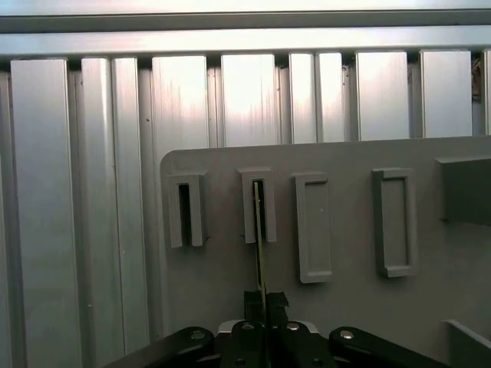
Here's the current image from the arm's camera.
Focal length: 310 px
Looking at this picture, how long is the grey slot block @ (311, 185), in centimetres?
5.8 centimetres

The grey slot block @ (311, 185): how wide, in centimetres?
1.7 centimetres

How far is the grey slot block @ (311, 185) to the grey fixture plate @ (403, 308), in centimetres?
9.2 centimetres

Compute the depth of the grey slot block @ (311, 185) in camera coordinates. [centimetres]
16.2 centimetres

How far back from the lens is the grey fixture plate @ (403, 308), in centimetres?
17.4 centimetres

